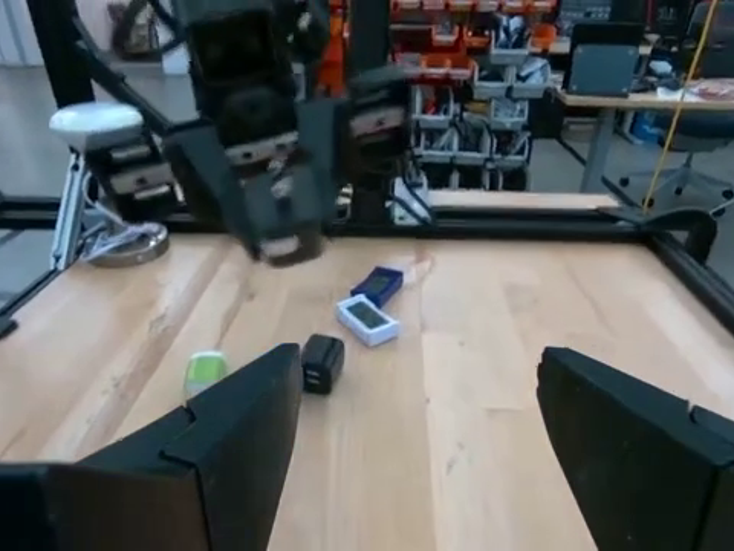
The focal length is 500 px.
[request] Is it the case that point 597,173 is closer to the camera than point 341,464? (yes/no)
[reply] no
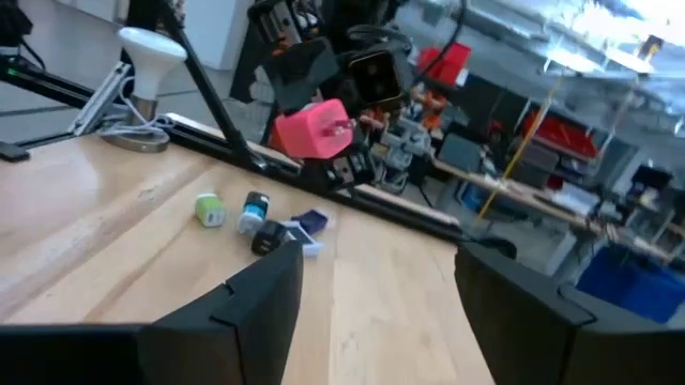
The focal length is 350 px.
[request] Is it the case that point 466,108 is closer to the camera than point 169,275? (yes/no)
[reply] no
